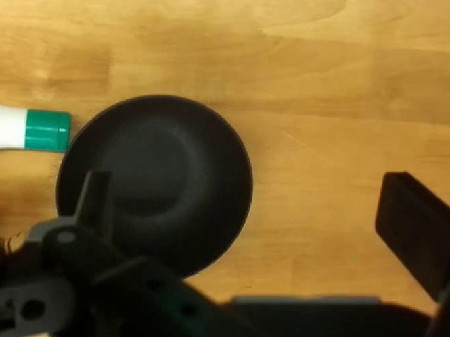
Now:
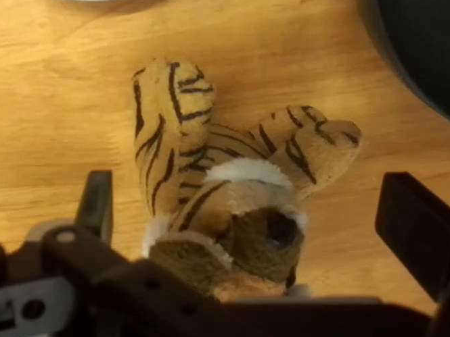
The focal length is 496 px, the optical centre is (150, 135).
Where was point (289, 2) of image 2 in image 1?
[40, 175]
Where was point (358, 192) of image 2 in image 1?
hidden
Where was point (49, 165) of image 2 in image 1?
out of view
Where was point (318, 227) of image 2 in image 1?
hidden
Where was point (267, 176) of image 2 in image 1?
out of view
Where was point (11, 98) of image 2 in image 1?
out of view
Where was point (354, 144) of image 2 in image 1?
hidden
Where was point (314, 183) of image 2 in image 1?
hidden
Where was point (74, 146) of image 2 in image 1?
out of view
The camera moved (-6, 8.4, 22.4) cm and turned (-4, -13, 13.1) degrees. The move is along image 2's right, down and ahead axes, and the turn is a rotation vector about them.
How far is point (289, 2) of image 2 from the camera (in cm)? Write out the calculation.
Match in image 1: (40, 175)
Lens distortion: small
Without the rotation = (40, 175) rotated by (4, 13, -13.1) degrees = (161, 151)
Shift in y = 151 - 2 = 149 px
Pixels from centre = 151 - 135 = 16 px
Depth = (focal length * move down - pixels from centre * move ahead) / shift = (496 * 8.4 - 16 * 22.4) / 149 = (4166.4 - 358.4) / 149 = 3808 / 149 = 25.6 cm
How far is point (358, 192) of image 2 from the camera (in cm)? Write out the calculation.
Match in image 1: hidden, so can't triangulate
Depth: about 28.3 cm
